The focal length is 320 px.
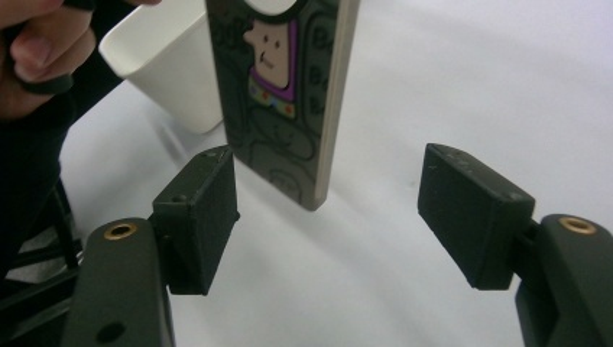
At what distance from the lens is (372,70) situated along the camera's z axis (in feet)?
0.928

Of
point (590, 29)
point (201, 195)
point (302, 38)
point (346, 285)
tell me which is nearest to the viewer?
point (201, 195)

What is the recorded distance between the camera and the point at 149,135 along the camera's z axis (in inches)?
13.83

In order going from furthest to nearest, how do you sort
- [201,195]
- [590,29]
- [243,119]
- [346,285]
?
1. [590,29]
2. [346,285]
3. [243,119]
4. [201,195]

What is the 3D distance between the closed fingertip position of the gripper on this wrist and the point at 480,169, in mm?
48

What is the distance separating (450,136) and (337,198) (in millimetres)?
92

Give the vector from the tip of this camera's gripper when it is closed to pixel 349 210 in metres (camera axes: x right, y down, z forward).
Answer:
(0.022, 0.020, 0.112)

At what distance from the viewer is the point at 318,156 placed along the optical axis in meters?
0.147

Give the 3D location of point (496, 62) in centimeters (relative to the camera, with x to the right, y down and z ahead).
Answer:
(14.7, -8.5, 24.1)

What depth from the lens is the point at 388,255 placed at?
0.657ft

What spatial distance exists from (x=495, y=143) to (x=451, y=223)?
15.5cm

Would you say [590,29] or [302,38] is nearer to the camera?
[302,38]

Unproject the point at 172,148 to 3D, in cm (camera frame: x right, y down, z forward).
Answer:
(-13.9, -2.6, 32.6)

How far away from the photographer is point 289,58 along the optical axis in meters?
0.130

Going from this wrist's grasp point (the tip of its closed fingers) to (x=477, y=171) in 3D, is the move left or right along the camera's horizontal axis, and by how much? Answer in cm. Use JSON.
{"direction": "right", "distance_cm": 3.6}

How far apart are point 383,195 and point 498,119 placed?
96 mm

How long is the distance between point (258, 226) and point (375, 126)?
0.122 metres

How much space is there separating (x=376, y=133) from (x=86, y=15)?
19.4 centimetres

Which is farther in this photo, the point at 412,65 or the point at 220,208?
the point at 412,65

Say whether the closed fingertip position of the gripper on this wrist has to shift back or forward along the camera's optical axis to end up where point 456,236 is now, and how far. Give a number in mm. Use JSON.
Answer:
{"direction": "back", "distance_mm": 28}

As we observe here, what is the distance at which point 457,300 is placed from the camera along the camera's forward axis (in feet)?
0.573

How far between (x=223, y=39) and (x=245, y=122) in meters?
0.043

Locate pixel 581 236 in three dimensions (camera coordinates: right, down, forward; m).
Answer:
(0.056, 0.013, 0.063)

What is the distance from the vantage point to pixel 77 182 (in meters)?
0.356

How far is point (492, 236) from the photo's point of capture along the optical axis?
0.070m

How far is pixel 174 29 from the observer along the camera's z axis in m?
0.325

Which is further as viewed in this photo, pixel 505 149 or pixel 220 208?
pixel 505 149
